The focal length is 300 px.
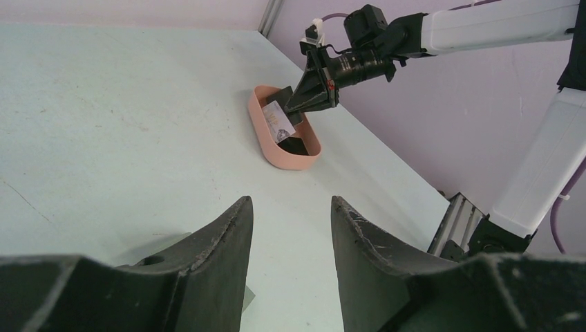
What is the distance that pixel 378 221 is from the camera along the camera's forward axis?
1.762 feet

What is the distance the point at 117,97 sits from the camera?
1.481 ft

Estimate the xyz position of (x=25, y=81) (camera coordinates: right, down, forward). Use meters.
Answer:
(-0.363, -0.115, 0.398)

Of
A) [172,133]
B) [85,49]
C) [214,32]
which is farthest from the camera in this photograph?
[214,32]

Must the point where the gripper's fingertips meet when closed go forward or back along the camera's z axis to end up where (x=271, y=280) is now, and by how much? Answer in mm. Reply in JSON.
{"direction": "forward", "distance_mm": 217}

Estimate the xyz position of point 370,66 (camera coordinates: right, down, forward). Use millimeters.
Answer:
(131, -174, 510)

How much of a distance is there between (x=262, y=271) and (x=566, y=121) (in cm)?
40.6

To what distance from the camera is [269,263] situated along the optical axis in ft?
1.25

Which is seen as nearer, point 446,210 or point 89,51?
point 89,51

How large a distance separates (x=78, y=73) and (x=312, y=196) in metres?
0.41

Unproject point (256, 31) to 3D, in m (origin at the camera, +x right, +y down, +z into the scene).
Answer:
(-0.112, -0.393, 0.859)

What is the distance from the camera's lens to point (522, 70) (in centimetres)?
59.9

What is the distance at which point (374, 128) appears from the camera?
2.702 ft

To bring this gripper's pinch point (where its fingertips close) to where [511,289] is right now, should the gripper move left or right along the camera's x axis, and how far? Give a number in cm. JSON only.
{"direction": "right", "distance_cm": 2.5}

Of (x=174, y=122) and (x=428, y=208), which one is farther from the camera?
(x=428, y=208)

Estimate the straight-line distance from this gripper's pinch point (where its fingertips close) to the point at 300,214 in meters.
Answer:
0.32

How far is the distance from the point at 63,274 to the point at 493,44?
0.50 metres

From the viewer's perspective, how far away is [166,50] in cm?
59.3

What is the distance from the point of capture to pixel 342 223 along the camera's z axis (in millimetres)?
108

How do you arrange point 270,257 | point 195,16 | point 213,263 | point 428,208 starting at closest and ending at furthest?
point 213,263
point 270,257
point 428,208
point 195,16

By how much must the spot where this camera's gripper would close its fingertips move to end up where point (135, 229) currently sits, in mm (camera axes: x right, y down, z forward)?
(-178, 53, 184)

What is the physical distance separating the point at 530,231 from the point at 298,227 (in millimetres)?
311

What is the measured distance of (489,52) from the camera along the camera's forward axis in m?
0.62

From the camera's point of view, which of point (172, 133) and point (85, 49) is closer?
point (172, 133)

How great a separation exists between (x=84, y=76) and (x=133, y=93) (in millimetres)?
70

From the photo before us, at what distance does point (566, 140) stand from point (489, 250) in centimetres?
17.5

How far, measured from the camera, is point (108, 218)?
12.94 inches
